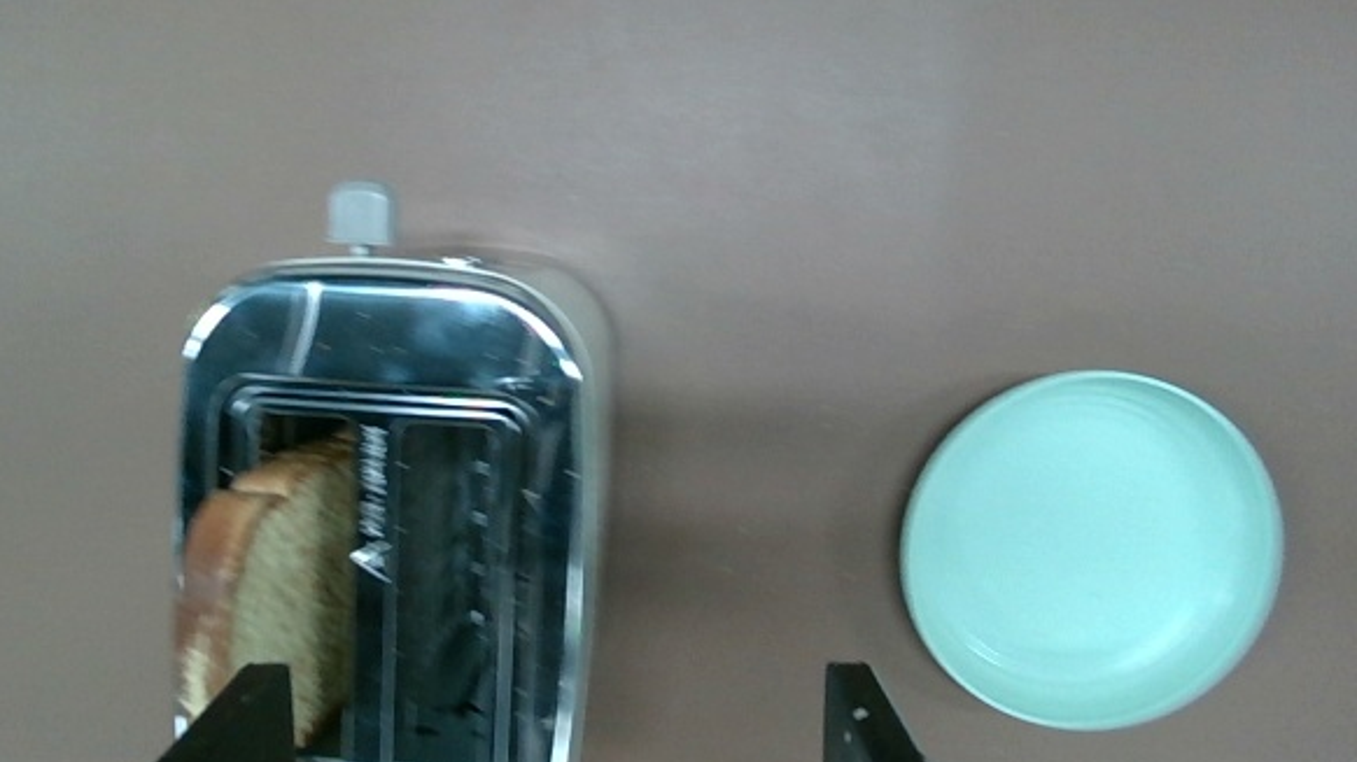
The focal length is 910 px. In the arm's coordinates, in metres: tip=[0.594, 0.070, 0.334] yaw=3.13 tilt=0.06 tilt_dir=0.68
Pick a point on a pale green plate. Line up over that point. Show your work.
Pale green plate: pixel (1090, 544)
Where the gripper would land: (630, 373)
Offset right in the picture ≈ 0.256 m
Offset up in the picture ≈ -0.099 m
Picture right, in the arm's axes = (cos(yaw), sin(yaw)) = (cos(3.13), sin(3.13)) = (-1.000, 0.012)
Picture up, in the arm's axes = (-sin(yaw), cos(yaw)) = (-0.012, -1.000)
Move = offset right * picture right + offset up * picture up = 0.256 * (-1.000, 0.012) + (-0.099) * (-0.012, -1.000) = (-0.255, 0.102) m
New position = tip + move = (0.594, 0.070) + (-0.255, 0.102) = (0.339, 0.172) m
Distance to move = sqrt((-0.255)^2 + 0.102^2) = 0.275 m
Already lined up (within 0.02 m)? 0.275 >= 0.02, so no
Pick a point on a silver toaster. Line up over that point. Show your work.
Silver toaster: pixel (404, 378)
Where the gripper would land: (630, 373)
Offset right in the picture ≈ -0.073 m
Offset up in the picture ≈ 0.030 m
Picture right, in the arm's axes = (cos(yaw), sin(yaw)) = (cos(3.13), sin(3.13)) = (-1.000, 0.012)
Picture up, in the arm's axes = (-sin(yaw), cos(yaw)) = (-0.012, -1.000)
Move = offset right * picture right + offset up * picture up = -0.073 * (-1.000, 0.012) + 0.030 * (-0.012, -1.000) = (0.073, -0.031) m
New position = tip + move = (0.594, 0.070) + (0.073, -0.031) = (0.667, 0.039) m
Distance to move = sqrt(0.073^2 + (-0.031)^2) = 0.079 m
Already lined up (within 0.02 m)? 0.079 >= 0.02, so no
